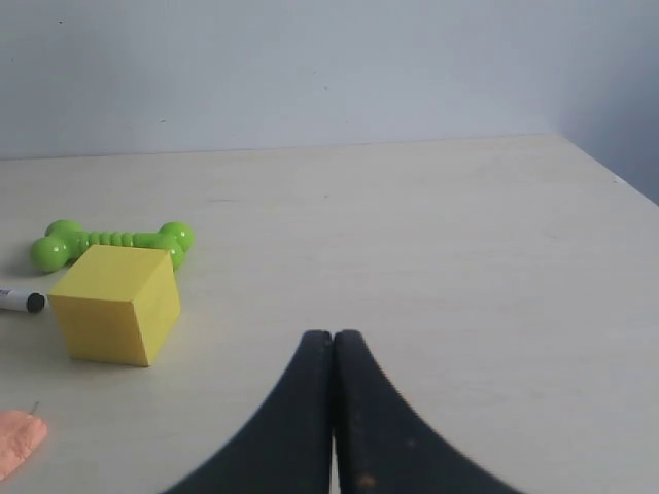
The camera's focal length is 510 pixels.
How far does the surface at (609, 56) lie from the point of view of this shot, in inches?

About 25.9 inches.

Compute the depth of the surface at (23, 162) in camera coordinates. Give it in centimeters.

64.2 centimeters from the camera.

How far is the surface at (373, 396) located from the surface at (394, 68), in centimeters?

It's about 60.5 centimeters.

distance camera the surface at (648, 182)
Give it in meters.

That's 0.776 meters.

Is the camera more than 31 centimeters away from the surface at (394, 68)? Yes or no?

Yes.

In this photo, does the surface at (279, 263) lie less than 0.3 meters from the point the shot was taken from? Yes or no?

No.

